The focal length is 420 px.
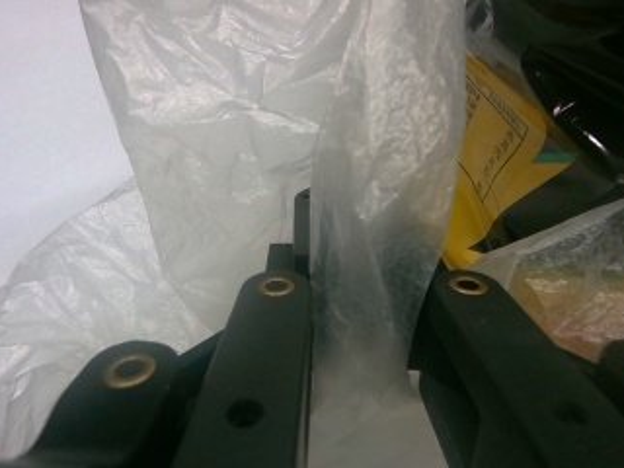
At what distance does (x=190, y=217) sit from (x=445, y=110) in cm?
12.2

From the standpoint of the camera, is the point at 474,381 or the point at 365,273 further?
the point at 365,273

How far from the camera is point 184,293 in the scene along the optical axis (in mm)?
165

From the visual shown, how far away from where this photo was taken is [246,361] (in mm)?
61

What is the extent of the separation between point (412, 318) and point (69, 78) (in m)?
0.241

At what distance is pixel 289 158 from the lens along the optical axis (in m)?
0.179

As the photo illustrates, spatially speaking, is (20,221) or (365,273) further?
(20,221)

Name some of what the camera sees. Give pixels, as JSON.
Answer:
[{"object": "film", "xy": [373, 195]}]

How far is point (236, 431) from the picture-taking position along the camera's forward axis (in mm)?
49

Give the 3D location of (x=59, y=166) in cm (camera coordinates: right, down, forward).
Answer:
(-11.6, -3.1, 19.6)

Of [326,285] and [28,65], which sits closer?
[326,285]

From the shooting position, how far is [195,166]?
18.4 cm

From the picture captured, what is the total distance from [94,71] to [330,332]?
23.0 centimetres

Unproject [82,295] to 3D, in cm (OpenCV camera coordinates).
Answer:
(-8.5, 2.3, 15.8)

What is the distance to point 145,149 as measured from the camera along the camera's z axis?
190 millimetres

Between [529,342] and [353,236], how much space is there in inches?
1.46

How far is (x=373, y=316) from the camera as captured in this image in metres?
0.085

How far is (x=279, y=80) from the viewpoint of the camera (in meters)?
0.191
